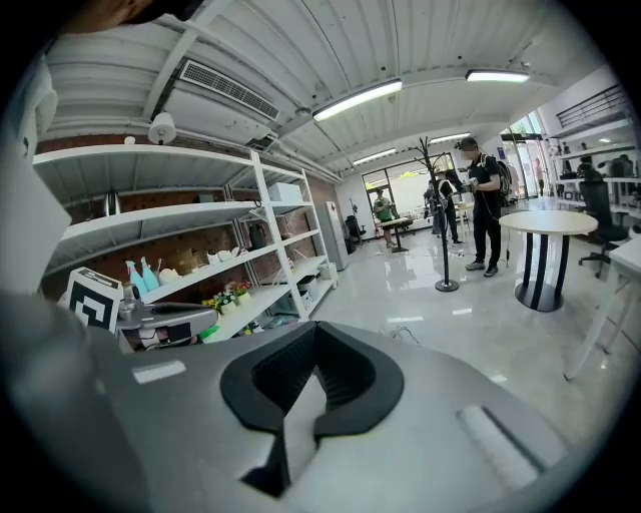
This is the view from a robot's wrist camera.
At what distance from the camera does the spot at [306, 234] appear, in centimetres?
184.4 centimetres

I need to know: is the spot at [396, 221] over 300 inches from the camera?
no

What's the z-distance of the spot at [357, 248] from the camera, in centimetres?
466.3 centimetres

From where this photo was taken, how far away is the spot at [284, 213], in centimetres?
233.4 centimetres

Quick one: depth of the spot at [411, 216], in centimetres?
434.3 centimetres

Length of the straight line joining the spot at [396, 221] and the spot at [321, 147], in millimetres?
2404 millimetres

